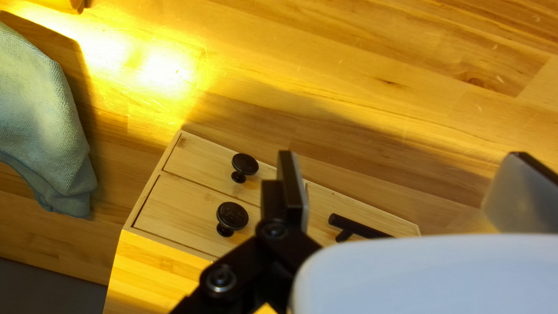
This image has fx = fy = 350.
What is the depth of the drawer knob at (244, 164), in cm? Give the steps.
Physical size ≈ 3.1 cm
Opposite edges: (244, 182), (245, 153)
Size in the image = √((245 − 244)² + (182 − 153)²) = 29 px
Depth = focal length × physical size ÷ size in the image = 350 × 3.1 ÷ 29 = 37.4 cm
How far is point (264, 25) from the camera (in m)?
0.333
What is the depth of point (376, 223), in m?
0.421
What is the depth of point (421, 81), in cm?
34.4
